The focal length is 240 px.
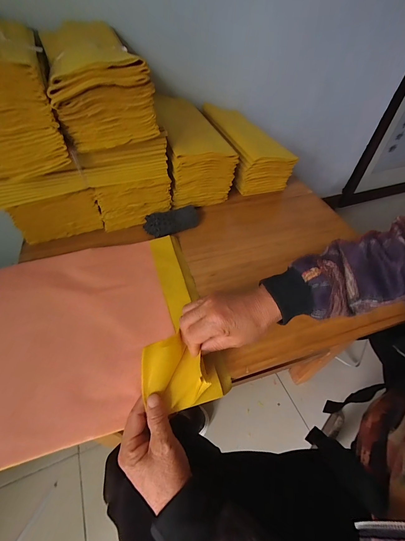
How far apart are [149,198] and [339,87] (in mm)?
708

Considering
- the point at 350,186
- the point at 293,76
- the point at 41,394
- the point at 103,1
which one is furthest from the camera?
the point at 350,186

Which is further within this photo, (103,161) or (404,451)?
(103,161)

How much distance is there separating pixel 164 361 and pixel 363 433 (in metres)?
0.276

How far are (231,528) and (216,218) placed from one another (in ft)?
1.559

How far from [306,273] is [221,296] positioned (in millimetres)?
106

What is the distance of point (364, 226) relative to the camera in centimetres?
149.4

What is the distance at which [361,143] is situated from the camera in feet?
3.574

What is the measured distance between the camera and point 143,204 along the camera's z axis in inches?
19.44

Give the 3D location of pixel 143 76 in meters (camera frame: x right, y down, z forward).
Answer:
(-0.080, -0.262, 0.332)

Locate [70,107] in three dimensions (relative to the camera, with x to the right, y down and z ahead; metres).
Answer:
(-0.179, -0.222, 0.332)

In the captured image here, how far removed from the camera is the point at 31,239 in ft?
1.520

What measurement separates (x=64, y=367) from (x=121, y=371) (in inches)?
2.86

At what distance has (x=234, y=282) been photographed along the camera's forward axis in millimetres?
435

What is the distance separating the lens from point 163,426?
263 millimetres

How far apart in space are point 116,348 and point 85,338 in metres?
0.047

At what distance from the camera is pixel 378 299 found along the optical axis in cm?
29.6

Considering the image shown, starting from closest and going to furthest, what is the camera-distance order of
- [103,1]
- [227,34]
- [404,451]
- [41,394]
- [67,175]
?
[404,451]
[41,394]
[227,34]
[67,175]
[103,1]

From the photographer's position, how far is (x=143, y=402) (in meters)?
0.284

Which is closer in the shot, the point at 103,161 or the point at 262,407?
the point at 103,161

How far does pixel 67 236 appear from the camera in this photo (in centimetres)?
48.4

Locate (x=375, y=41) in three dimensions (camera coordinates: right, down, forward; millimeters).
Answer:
(468, -619, 662)
